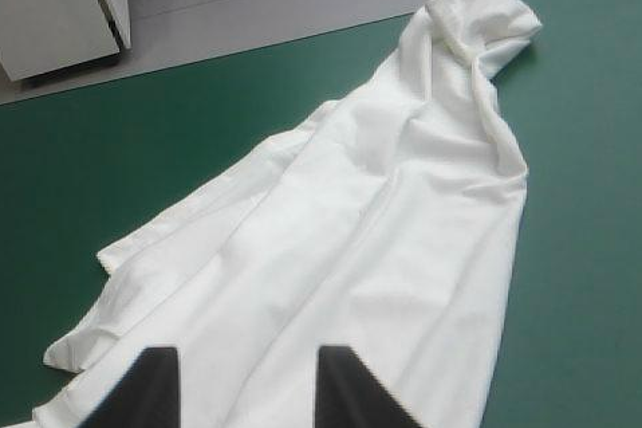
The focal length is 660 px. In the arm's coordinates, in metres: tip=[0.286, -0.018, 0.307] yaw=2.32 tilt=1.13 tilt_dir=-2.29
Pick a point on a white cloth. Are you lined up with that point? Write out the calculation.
White cloth: pixel (362, 231)
Going straight down, the gripper lands: below the picture
Offset right in the picture ≈ 0.031 m
Offset up in the picture ≈ 0.230 m
Picture right, in the arm's axes = (cos(yaw), sin(yaw)) = (cos(2.32), sin(2.32)) = (-0.681, 0.732)
Picture up, in the arm's axes = (-sin(yaw), cos(yaw)) = (-0.732, -0.681)
Move = offset right * picture right + offset up * picture up = 0.031 * (-0.681, 0.732) + 0.230 * (-0.732, -0.681) = (-0.189, -0.134) m
New position = tip + move = (0.286, -0.018) + (-0.189, -0.134) = (0.097, -0.152) m
Distance to move = sqrt((-0.189)^2 + (-0.134)^2) = 0.232 m
Lined up (within 0.02 m)? 0.232 >= 0.02, so no
